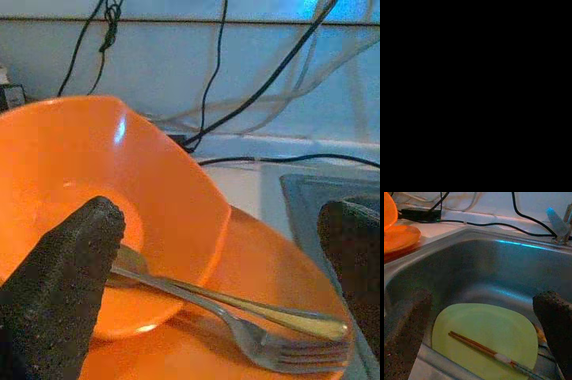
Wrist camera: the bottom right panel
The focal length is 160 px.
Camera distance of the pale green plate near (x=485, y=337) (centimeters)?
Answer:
33.7 centimeters
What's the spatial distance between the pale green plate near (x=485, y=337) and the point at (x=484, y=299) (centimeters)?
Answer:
14.0 centimeters
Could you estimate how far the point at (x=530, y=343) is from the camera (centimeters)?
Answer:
33.4 centimeters
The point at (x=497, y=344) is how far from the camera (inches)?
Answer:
12.8 inches
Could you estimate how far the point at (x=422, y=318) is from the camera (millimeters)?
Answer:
82 millimeters
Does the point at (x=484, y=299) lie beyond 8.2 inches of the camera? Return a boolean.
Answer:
True
